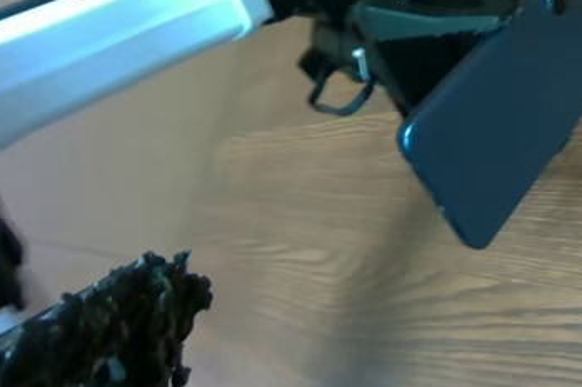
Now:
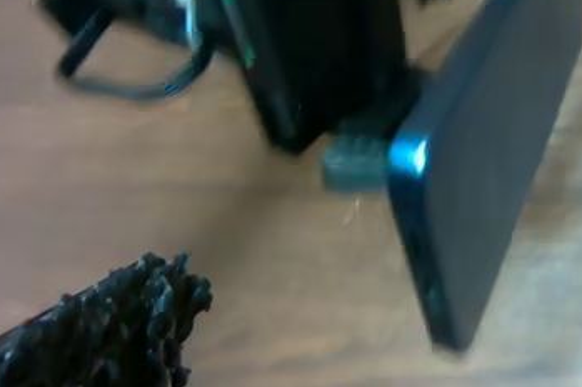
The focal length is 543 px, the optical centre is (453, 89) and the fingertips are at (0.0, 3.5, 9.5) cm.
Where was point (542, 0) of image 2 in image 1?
[543, 34]
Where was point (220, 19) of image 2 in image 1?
[372, 60]
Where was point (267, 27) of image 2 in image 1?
[389, 70]
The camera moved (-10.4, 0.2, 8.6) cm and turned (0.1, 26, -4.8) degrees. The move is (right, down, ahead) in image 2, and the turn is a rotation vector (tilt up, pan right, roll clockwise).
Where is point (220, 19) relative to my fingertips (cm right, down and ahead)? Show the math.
Same point in image 1: (372, 60)
Lens distortion: small
With the camera's turn undone = (372, 60) rotated by (-0.1, -26, 4.8) degrees = (84, 35)
Disparity in x = 84 − 220 = -136 px
Pixels from centre = 84 − 453 = -369 px
Depth = (focal length × move right − pixels from centre × move ahead) / disparity = (543 × (-10.4) − (-369) × 8.6) / (-136) = (-5647.2 − (-3173.4)) / (-136) = -2473.8 / (-136) = 18.2 cm
Right of the camera = (x − centre x) × depth / focal length = (220 − 453) × 18.2 / 543 = -7.8 cm
Down from the camera = (y − centre y) × depth / focal length = (19 − 89) × 18.2 / 543 = -2.3 cm
Offset = (right, down, depth) − fingertips = (-7.8, -2.3, 18.2) − (0.0, 3.5, 9.5) = (-7.8, -5.8, 8.7) cm
Would closing now pinch that exact spot? no
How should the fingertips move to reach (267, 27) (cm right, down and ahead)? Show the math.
Same point in image 1: (389, 70)
Lens distortion: small
With the camera's turn undone = (389, 70) rotated by (-0.1, -26, 4.8) degrees = (107, 50)
Disparity in x = 107 − 267 = -160 px
Pixels from centre = 107 − 453 = -346 px
Depth = (focal length × move right − pixels from centre × move ahead) / disparity = (543 × (-10.4) − (-346) × 8.6) / (-160) = (-5647.2 − (-2975.6)) / (-160) = -2671.6 / (-160) = 16.7 cm
Right of the camera = (x − centre x) × depth / focal length = (267 − 453) × 16.7 / 543 = -5.7 cm
Down from the camera = (y − centre y) × depth / focal length = (27 − 89) × 16.7 / 543 = -1.9 cm
Offset = (right, down, depth) − fingertips = (-5.7, -1.9, 16.7) − (0.0, 3.5, 9.5) = (-5.7, -5.4, 7.2) cm
Would closing now pinch that exact spot? no
